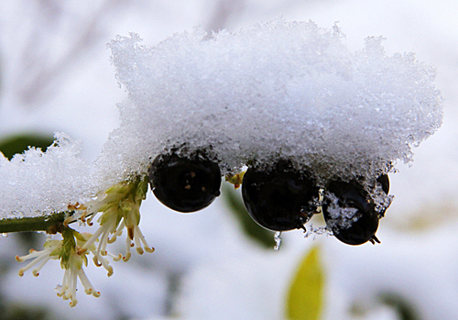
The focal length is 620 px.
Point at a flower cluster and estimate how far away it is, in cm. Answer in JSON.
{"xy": [85, 244], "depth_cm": 9.0}
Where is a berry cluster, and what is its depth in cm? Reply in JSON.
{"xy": [272, 195], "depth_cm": 7.3}
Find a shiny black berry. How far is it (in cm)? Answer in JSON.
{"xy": [279, 196], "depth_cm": 7.3}
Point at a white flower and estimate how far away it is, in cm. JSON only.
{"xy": [116, 219], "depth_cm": 8.9}
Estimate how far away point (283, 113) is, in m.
0.069
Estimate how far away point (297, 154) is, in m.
0.071
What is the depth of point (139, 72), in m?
0.074
